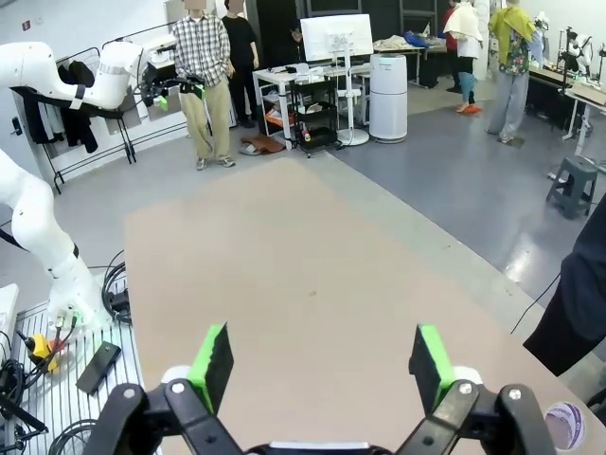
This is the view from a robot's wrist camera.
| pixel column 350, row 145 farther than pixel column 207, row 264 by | 249 centimetres. |
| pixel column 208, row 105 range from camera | 263 centimetres. |
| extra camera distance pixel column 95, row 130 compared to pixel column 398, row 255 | 264 centimetres. |
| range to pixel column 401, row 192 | 250 centimetres. |
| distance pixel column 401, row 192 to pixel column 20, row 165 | 384 centimetres. |
